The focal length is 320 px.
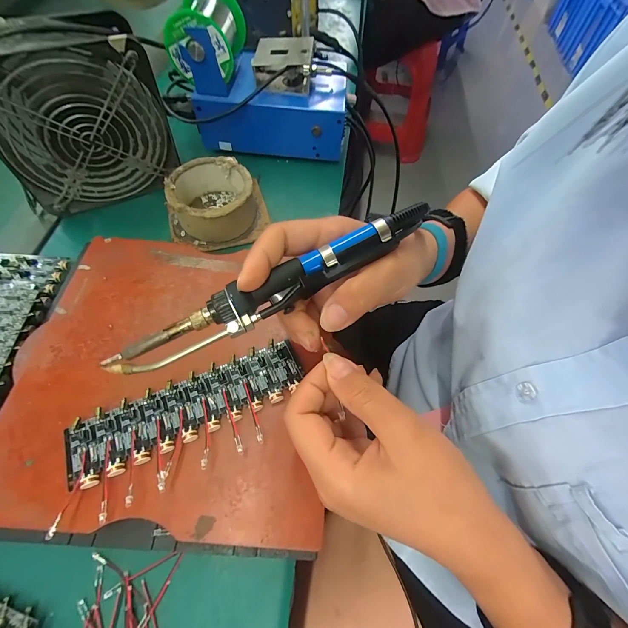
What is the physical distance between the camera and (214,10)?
34.9 centimetres

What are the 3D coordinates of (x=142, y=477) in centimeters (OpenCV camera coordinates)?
(-11.2, 10.7, 21.1)

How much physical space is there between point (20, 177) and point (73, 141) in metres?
0.06

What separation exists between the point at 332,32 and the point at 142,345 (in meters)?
0.76

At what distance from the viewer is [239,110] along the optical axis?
0.37 meters

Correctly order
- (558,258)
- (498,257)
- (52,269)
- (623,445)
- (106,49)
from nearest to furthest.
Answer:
(623,445) < (558,258) < (498,257) < (106,49) < (52,269)

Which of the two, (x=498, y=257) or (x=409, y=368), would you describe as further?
(x=409, y=368)

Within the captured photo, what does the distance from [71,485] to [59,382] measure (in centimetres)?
7.5

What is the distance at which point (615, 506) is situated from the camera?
6.02 inches

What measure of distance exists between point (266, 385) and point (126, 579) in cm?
15.2

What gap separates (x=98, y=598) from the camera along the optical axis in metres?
0.21

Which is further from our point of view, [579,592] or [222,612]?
[222,612]

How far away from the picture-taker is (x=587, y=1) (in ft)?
5.92

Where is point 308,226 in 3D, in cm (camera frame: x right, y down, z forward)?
(-0.3, -5.4, 19.9)

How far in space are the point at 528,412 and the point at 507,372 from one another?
1.08 inches

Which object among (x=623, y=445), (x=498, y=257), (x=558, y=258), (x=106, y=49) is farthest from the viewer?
(x=106, y=49)

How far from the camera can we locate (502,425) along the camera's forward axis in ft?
0.68

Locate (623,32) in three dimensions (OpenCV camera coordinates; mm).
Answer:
(188, -171, 196)

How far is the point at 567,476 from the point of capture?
17.0cm

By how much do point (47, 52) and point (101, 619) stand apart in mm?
404

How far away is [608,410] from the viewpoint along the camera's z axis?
173mm

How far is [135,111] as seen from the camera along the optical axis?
0.31 m
